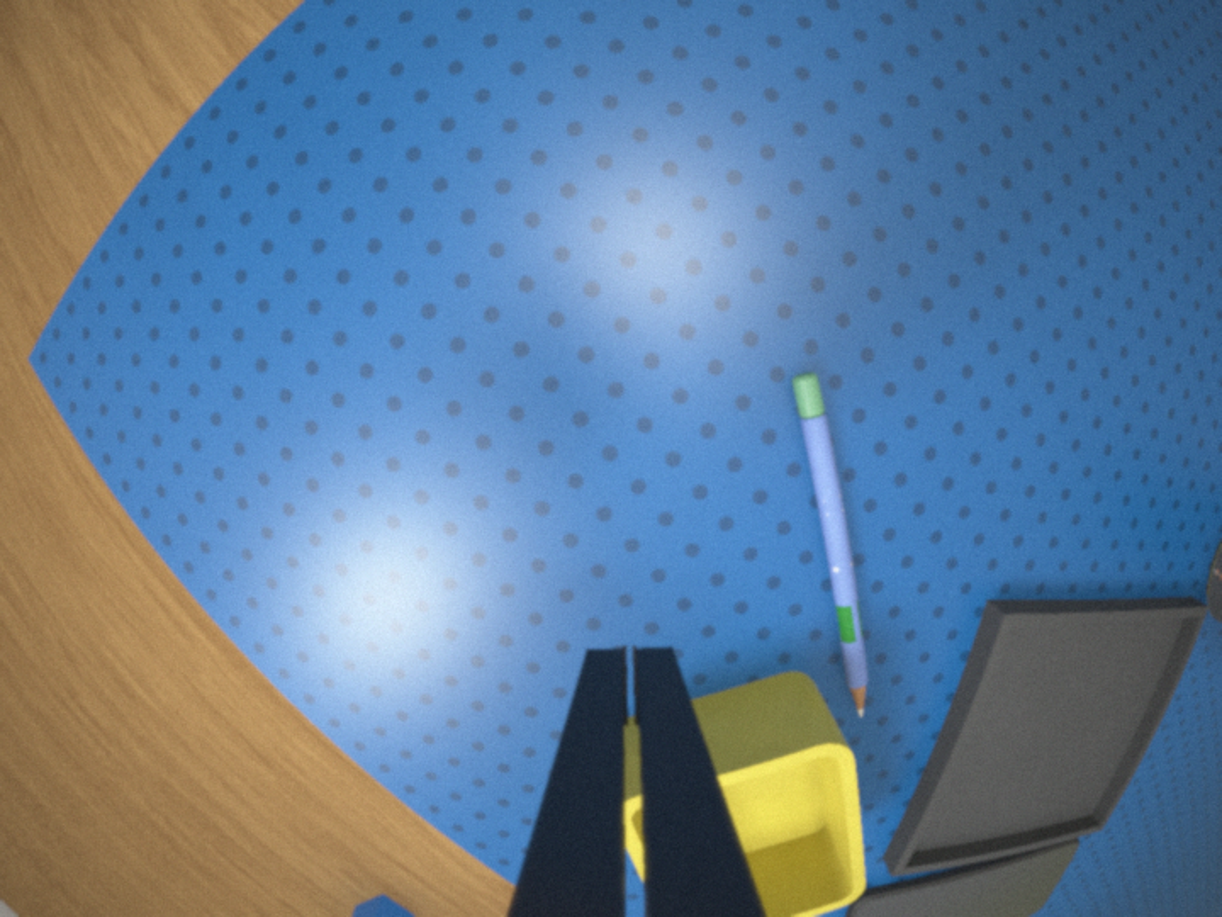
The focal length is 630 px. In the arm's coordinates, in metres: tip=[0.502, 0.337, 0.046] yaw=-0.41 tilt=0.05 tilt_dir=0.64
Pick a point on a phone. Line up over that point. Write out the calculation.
Phone: at (973, 887)
Spot straight below the gripper: (620, 530)
Error right in the image ~ 0.182 m
Error up in the image ~ -0.216 m
Image right, in the arm's axes = (cos(yaw), sin(yaw)) = (cos(-0.41), sin(-0.41)) = (0.917, -0.399)
Image up, in the arm's axes = (-sin(yaw), cos(yaw)) = (0.399, 0.917)
Move = error right * image right + error up * image up = 0.182 * (0.917, -0.399) + (-0.216) * (0.399, 0.917) = (0.081, -0.271) m
Goal = tip + move = (0.502, 0.337) + (0.081, -0.271) = (0.583, 0.066) m
Length of the move = sqrt(0.081**2 + (-0.271)**2) = 0.283 m
Lined up already (within 0.02 m)? 0.283 >= 0.02, so no
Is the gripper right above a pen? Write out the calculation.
Pen: at (834, 530)
Spot straight below the gripper: (620, 530)
Error right in the image ~ 0.068 m
Error up in the image ~ -0.001 m
Image right, in the arm's axes = (cos(yaw), sin(yaw)) = (cos(-0.41), sin(-0.41)) = (0.917, -0.399)
Image up, in the arm's axes = (-sin(yaw), cos(yaw)) = (0.399, 0.917)
Move = error right * image right + error up * image up = 0.068 * (0.917, -0.399) + (-0.001) * (0.399, 0.917) = (0.062, -0.028) m
Goal = tip + move = (0.502, 0.337) + (0.062, -0.028) = (0.564, 0.309) m
Length of the move = sqrt(0.062**2 + (-0.028)**2) = 0.068 m
Lined up (within 0.02 m)? 0.068 >= 0.02, so no
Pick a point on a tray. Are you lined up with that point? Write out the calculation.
Tray: at (779, 800)
Spot straight below the gripper: (620, 530)
Error right in the image ~ 0.062 m
Error up in the image ~ -0.122 m
Image right, in the arm's axes = (cos(yaw), sin(yaw)) = (cos(-0.41), sin(-0.41)) = (0.917, -0.399)
Image up, in the arm's axes = (-sin(yaw), cos(yaw)) = (0.399, 0.917)
Move = error right * image right + error up * image up = 0.062 * (0.917, -0.399) + (-0.122) * (0.399, 0.917) = (0.008, -0.137) m
Goal = tip + move = (0.502, 0.337) + (0.008, -0.137) = (0.510, 0.200) m
Length of the move = sqrt(0.008**2 + (-0.137)**2) = 0.137 m
Lined up (within 0.02 m)? 0.137 >= 0.02, so no
